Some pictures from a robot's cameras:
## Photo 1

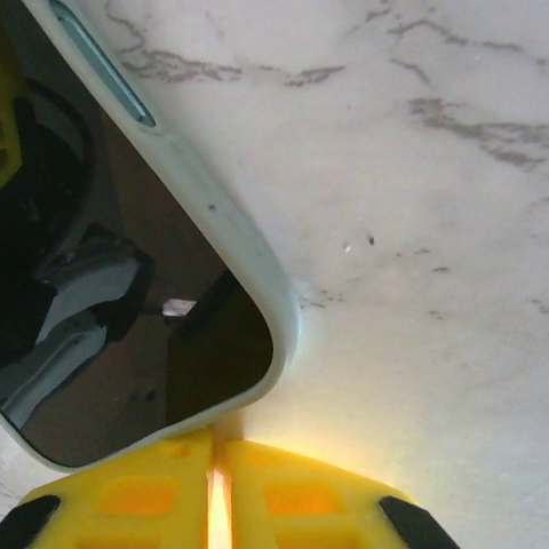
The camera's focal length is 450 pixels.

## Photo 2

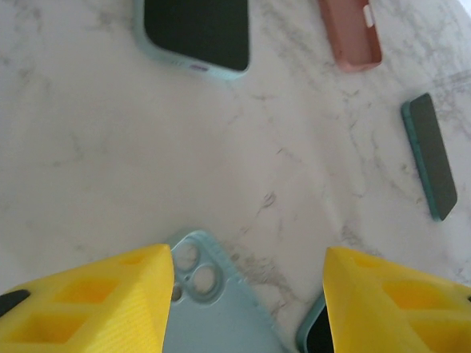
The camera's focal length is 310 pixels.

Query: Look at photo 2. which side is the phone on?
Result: Right
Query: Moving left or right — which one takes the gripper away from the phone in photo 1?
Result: Right
